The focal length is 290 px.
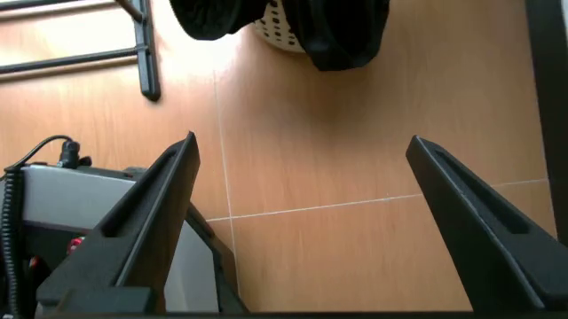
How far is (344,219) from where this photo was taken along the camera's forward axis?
710 millimetres

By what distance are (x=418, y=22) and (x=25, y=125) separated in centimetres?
105.1

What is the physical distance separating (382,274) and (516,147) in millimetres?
457

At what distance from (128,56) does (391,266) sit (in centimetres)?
84.6

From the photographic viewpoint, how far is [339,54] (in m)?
0.472

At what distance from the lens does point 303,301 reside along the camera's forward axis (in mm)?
708

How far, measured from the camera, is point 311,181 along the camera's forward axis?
718 mm

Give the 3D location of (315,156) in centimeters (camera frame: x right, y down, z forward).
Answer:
(8.6, -1.0, 72.0)

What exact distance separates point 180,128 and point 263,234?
0.341 m

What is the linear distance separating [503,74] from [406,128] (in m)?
0.283

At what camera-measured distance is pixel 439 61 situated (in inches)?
28.43

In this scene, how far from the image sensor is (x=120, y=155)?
2.413 ft

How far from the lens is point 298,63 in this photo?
28.79 inches

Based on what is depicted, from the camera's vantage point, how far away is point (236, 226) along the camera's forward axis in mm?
720

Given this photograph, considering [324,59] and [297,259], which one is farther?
[297,259]

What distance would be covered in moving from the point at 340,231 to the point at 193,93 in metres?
0.507

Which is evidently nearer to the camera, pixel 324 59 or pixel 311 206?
pixel 324 59

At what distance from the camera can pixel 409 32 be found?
2.389 ft

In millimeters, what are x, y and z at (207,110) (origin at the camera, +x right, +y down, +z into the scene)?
(-188, -128, 733)

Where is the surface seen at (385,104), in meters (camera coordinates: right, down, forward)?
(0.263, -0.142, 0.721)
